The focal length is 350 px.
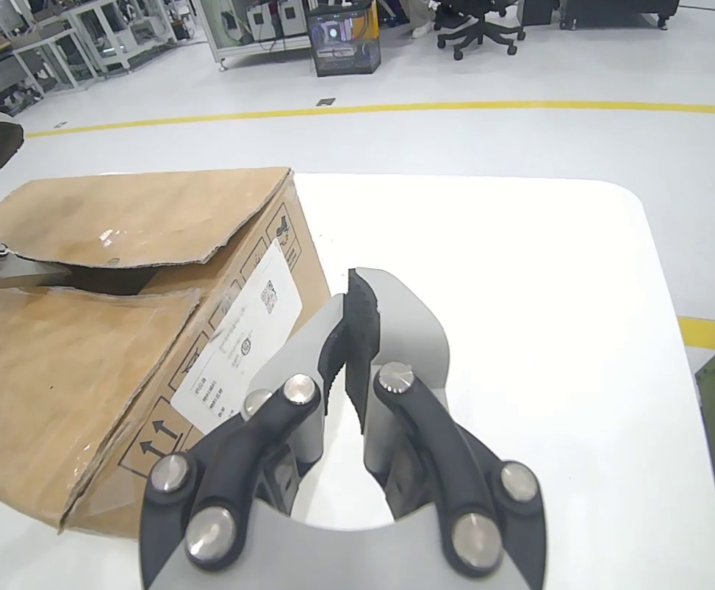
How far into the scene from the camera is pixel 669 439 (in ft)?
0.80

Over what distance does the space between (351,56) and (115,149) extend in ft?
5.89

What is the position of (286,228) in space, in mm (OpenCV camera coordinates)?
(-50, -47, 248)

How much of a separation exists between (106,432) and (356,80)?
9.261ft

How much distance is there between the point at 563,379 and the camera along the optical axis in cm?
28.7

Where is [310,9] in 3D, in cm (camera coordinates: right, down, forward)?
(-34.2, -204.8, 243.0)

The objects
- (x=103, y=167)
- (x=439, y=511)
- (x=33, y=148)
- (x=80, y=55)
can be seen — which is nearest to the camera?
(x=439, y=511)

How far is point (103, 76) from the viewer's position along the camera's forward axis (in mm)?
3827

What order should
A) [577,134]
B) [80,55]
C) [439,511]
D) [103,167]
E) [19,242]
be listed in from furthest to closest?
1. [80,55]
2. [103,167]
3. [577,134]
4. [19,242]
5. [439,511]

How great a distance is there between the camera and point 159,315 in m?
0.18

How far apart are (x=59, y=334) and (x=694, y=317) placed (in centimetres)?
136.9

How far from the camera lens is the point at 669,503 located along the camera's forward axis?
21.8cm

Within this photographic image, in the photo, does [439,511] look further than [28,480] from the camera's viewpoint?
No

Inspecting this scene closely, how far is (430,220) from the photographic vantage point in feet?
1.47

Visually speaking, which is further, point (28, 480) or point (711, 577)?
point (711, 577)

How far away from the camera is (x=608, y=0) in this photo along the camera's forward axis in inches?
94.04

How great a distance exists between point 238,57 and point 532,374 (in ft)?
13.11

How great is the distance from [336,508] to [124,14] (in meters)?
5.66

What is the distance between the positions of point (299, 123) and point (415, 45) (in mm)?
1383

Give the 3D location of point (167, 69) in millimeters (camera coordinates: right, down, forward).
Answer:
(-1998, -2364, 3541)

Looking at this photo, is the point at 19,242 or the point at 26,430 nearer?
the point at 26,430

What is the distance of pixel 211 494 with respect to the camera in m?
0.06

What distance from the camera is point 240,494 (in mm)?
63
